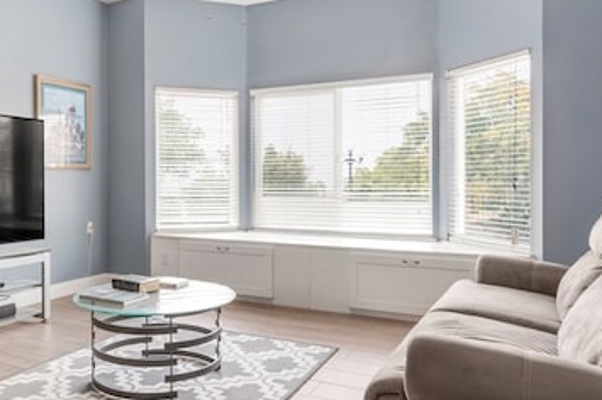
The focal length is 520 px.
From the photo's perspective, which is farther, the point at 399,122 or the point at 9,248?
the point at 399,122

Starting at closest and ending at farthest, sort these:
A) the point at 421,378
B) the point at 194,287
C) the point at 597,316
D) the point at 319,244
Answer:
the point at 421,378, the point at 597,316, the point at 194,287, the point at 319,244

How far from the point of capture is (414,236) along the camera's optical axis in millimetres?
4863

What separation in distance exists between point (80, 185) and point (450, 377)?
4.14 m

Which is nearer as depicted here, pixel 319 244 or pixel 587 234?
pixel 587 234

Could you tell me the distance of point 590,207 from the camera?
3761 millimetres

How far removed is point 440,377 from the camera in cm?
163

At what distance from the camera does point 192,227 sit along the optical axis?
5.20m

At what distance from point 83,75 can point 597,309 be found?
452cm

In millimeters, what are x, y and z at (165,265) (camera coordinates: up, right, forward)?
(-638, -1339, 4904)

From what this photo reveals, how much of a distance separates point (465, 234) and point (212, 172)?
244cm

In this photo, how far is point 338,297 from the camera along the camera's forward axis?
4478 mm

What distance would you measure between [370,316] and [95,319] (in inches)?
95.0

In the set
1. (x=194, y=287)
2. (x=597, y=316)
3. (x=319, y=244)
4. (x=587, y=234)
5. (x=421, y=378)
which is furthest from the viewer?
(x=319, y=244)

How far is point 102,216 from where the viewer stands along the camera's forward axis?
16.7 ft

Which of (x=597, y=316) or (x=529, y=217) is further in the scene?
(x=529, y=217)

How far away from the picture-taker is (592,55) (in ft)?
12.1

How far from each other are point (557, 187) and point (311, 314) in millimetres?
2028

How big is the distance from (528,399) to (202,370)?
173 cm

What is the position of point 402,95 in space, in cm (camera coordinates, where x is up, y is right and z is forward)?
(94, 88, 489)

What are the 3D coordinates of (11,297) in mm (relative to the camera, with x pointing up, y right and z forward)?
(-825, -2448, 4040)

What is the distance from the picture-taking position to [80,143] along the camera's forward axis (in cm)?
477

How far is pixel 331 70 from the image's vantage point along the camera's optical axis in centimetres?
508
